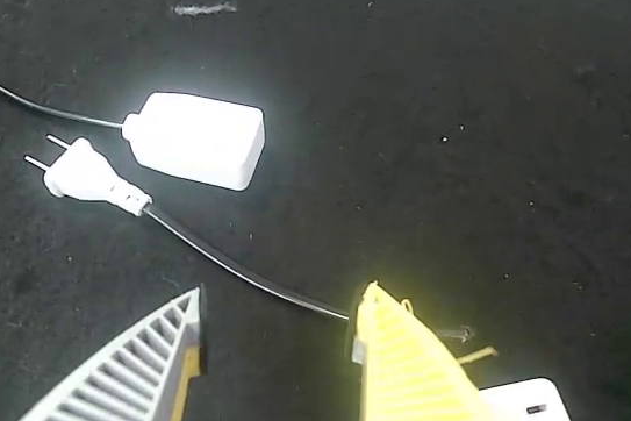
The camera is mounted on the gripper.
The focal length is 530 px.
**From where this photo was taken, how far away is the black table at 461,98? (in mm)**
244 mm

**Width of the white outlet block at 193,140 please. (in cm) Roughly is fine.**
3 cm

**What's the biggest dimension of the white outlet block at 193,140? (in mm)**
57 mm

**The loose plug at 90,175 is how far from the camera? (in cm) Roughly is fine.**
21 cm

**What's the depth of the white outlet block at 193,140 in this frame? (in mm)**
203 mm

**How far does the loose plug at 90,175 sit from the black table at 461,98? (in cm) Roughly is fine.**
17 cm

